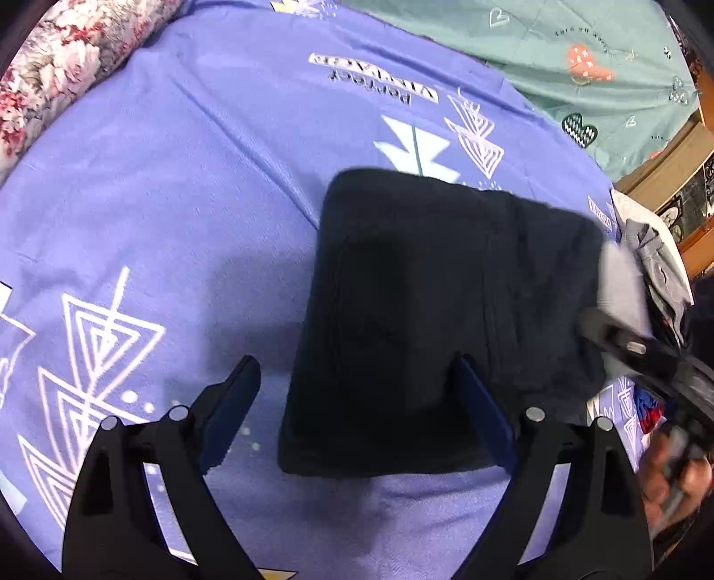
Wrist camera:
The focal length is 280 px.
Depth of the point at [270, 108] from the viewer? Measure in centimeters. ~20.8 cm
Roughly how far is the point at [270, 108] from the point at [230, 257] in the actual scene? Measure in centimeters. ~15.7 cm
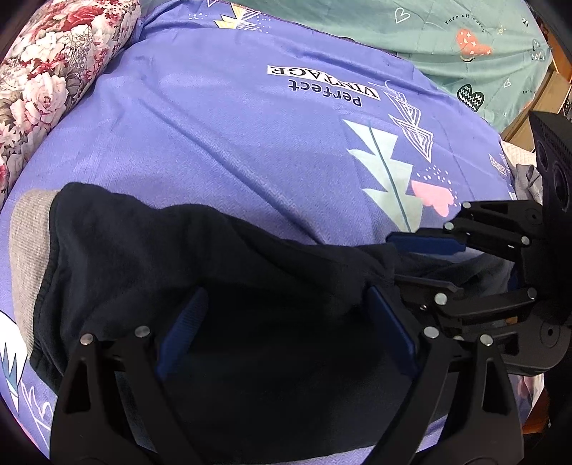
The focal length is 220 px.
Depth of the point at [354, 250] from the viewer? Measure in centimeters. ~13.5 cm
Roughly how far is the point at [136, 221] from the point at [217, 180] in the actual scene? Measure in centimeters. ~7.9 cm
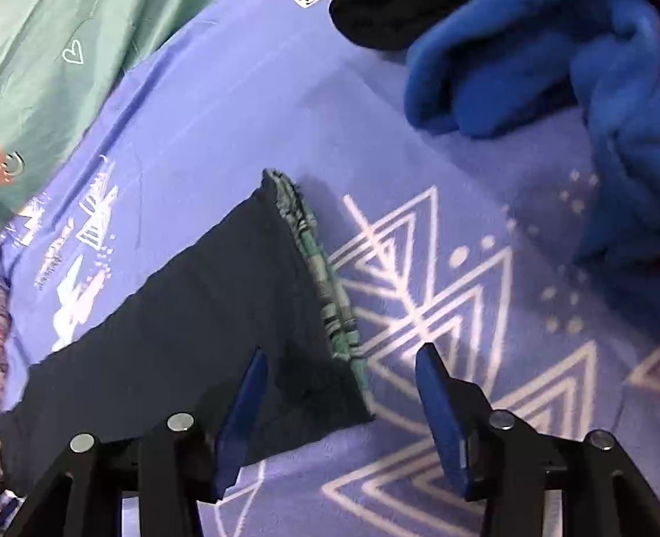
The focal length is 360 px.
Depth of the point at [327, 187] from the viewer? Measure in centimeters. ~20.6 cm
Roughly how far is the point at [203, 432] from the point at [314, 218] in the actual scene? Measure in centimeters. ~14.2 cm
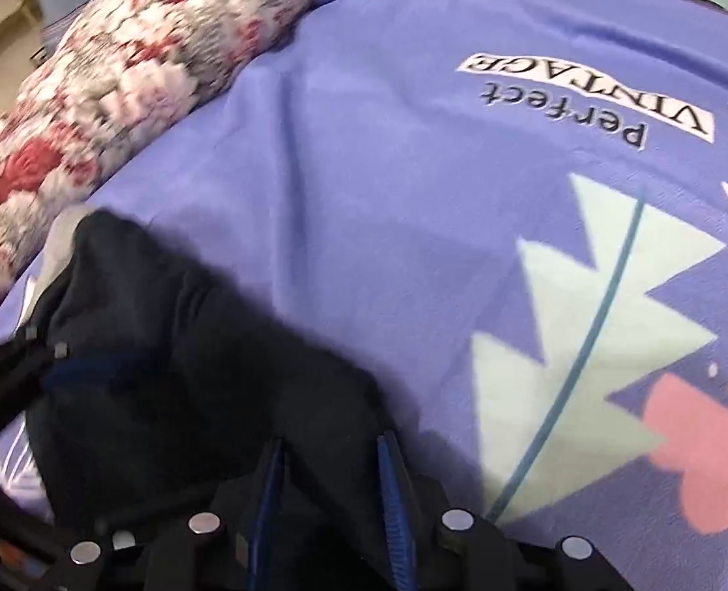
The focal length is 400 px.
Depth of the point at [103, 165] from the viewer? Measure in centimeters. ~32.9 cm
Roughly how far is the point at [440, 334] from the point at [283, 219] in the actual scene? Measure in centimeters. ~11.7 cm
